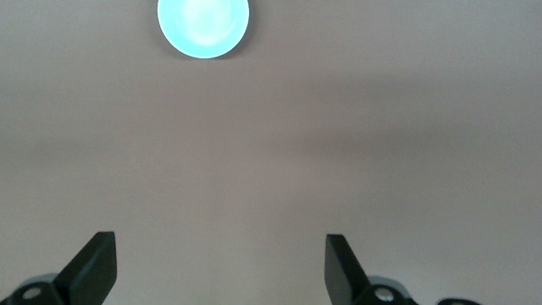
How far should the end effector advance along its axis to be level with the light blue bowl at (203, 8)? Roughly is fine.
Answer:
37 cm
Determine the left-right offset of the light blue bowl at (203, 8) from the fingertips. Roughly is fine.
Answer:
5 cm to the left
